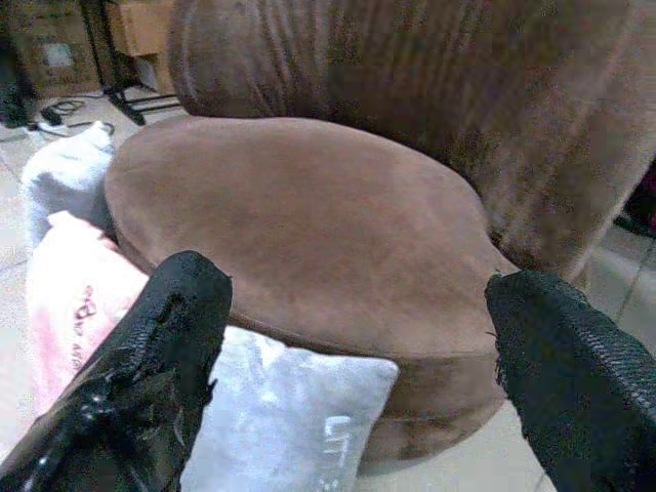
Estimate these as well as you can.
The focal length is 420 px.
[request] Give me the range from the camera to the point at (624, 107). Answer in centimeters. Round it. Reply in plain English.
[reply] Estimated at 42 cm.
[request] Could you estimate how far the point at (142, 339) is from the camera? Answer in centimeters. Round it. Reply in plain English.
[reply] Depth: 7 cm.
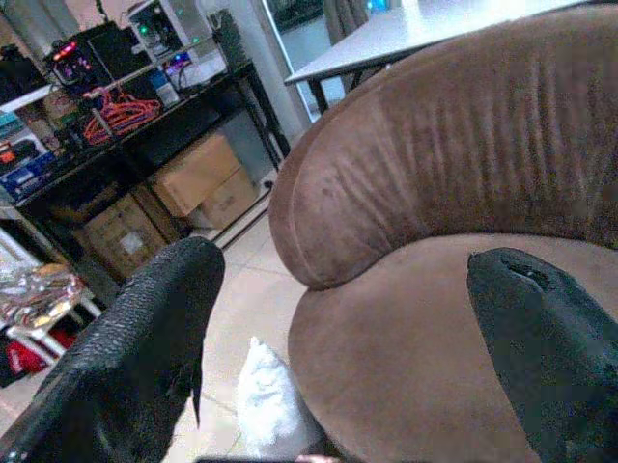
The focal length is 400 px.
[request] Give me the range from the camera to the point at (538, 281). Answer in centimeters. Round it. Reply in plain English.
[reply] Estimated at 8 cm.
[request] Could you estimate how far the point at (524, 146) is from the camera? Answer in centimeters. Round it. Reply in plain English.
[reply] Depth: 71 cm.
